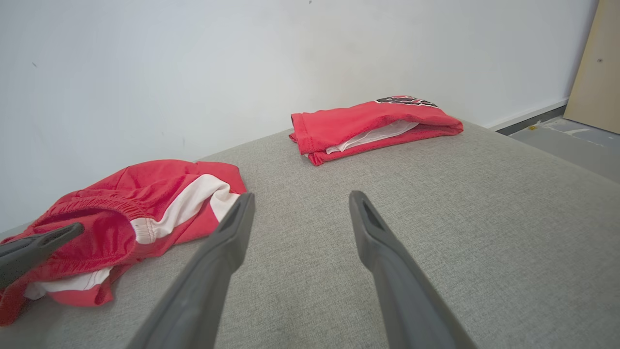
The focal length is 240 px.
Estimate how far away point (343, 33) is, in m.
0.544
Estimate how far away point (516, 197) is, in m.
0.199
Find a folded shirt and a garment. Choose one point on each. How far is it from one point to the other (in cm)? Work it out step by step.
Folded shirt: at (373, 123), depth ≈ 29.3 cm
Garment: at (120, 203), depth ≈ 21.7 cm
Gap in the image plane ≈ 27.5 cm
Depth gap = 29.3 − 21.7 = 7.6 cm
Straight-line distance = √(gap in the image plane² + depth gap²) = √(27.5² + 7.6²) = 28.5 cm
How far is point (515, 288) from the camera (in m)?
0.143
